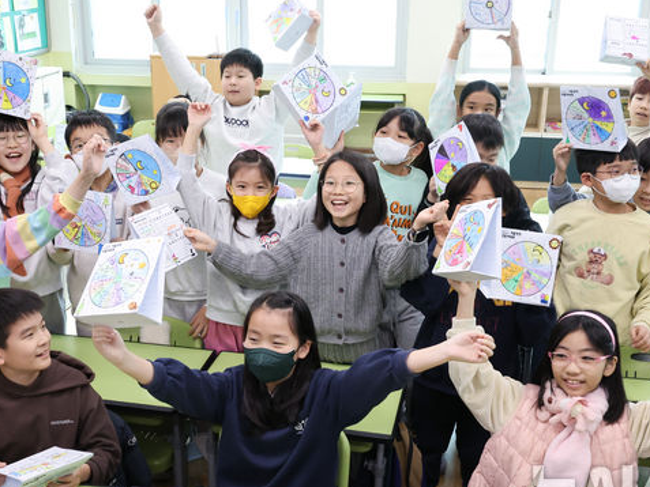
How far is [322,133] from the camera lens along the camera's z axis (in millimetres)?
3032

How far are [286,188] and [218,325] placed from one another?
2.85 feet

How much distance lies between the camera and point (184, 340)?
2804 mm

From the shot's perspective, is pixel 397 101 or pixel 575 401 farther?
pixel 397 101

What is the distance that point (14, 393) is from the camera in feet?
6.17

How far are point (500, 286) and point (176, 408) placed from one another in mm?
1001

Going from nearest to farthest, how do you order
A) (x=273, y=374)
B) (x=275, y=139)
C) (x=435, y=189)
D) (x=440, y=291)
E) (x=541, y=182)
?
(x=273, y=374), (x=440, y=291), (x=435, y=189), (x=275, y=139), (x=541, y=182)

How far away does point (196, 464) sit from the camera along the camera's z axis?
2.56 m

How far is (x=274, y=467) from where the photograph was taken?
1.87m

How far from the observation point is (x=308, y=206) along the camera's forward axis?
2692 mm

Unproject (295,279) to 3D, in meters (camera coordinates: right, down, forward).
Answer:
(-0.10, 0.12, 2.54)

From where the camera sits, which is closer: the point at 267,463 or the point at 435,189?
the point at 267,463

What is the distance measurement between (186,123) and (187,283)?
71 cm

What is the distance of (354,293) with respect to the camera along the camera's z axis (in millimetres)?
2475

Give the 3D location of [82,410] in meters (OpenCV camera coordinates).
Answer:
(-0.62, 0.43, 1.93)

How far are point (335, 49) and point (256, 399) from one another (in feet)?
19.7

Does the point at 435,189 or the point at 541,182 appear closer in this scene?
the point at 435,189

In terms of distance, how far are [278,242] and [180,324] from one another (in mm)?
517

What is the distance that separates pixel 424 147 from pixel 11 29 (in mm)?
4945

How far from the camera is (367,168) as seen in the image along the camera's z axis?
2441 millimetres

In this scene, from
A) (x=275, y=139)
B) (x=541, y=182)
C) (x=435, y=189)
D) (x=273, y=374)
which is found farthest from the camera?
(x=541, y=182)

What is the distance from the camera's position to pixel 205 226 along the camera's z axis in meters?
2.75

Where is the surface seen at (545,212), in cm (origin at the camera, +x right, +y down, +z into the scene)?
(118, -16, 421)
